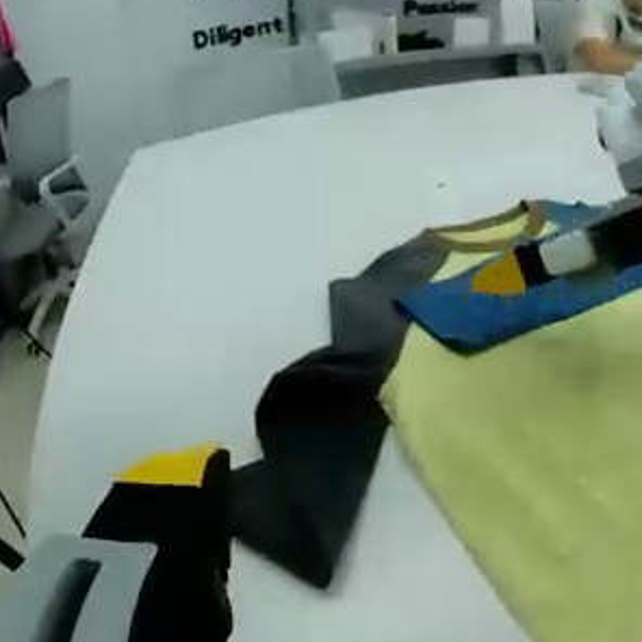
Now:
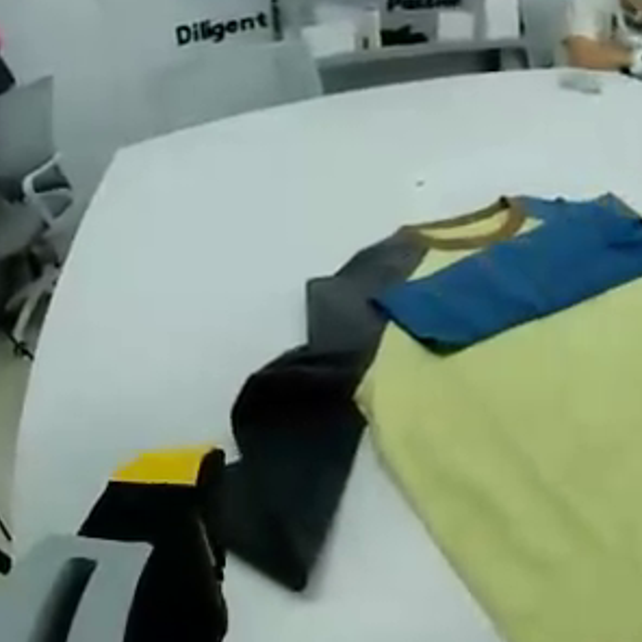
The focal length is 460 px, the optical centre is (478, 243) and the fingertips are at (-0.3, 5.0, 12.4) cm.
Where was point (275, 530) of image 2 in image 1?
[300, 525]
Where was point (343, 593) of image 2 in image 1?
[367, 588]
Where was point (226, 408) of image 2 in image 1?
[251, 406]
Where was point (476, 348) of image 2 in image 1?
[498, 349]
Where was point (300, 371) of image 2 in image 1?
[325, 370]
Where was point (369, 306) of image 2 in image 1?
[393, 308]
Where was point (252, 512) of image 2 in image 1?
[278, 508]
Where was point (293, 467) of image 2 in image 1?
[318, 464]
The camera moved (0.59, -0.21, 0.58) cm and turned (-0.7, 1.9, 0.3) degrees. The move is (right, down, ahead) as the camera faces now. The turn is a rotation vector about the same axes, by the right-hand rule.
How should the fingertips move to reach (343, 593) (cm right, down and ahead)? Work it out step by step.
In image 1: (367, 588)
Lens distortion: too large to triangulate
Depth by eye ≈ 17.1 cm
Right of the camera ≈ -6.6 cm
Down from the camera ≈ 17.2 cm
From the fingertips = (right, down, depth) - fingertips = (-6.6, 17.2, 17.1) - (-0.3, 5.0, 12.4) = (-6.3, 12.2, 4.7) cm
Is that point where the fingertips would close? no
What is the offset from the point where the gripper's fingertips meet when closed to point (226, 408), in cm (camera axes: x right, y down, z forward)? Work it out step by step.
In image 1: (251, 406)
Lens distortion: too large to triangulate
Depth by eye ≈ 26.6 cm
Right of the camera ≈ -17.2 cm
Down from the camera ≈ 11.3 cm
From the fingertips = (right, down, depth) - fingertips = (-17.2, 11.3, 26.6) - (-0.3, 5.0, 12.4) = (-16.9, 6.3, 14.2) cm
Is that point where the fingertips would close? no
